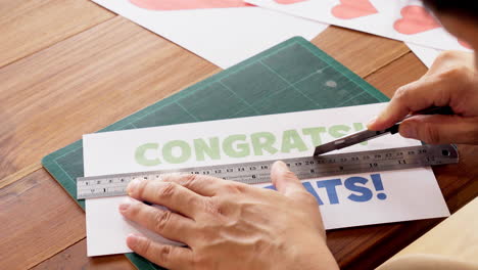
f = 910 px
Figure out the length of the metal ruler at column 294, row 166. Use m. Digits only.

0.317

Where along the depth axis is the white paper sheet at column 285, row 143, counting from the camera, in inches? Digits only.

30.5

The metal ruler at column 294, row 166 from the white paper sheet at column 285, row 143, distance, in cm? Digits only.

2.7

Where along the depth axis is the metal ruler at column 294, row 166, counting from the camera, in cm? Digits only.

75.5

